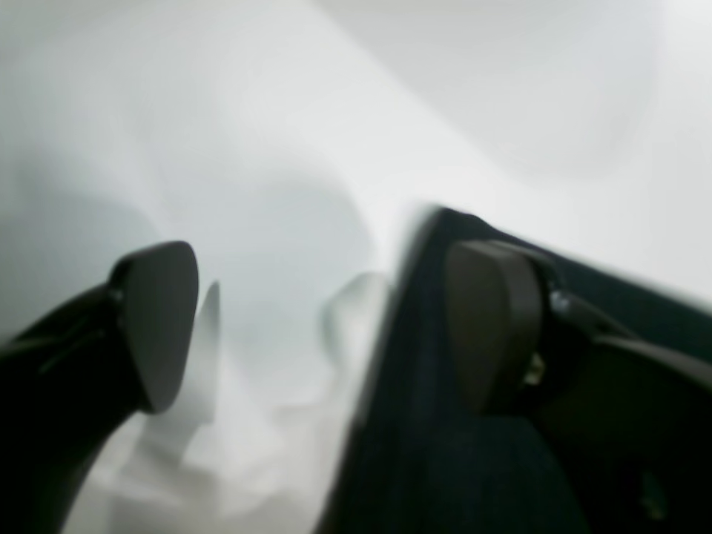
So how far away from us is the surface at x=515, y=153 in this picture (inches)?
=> 6.9
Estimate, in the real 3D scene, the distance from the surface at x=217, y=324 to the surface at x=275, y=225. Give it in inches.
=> 1.7
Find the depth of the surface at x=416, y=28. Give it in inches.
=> 7.1
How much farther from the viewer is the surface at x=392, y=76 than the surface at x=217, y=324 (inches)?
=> 1.1
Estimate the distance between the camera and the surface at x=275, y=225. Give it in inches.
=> 6.2
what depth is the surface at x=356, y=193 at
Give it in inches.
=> 6.5
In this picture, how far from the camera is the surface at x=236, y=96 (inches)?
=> 6.5
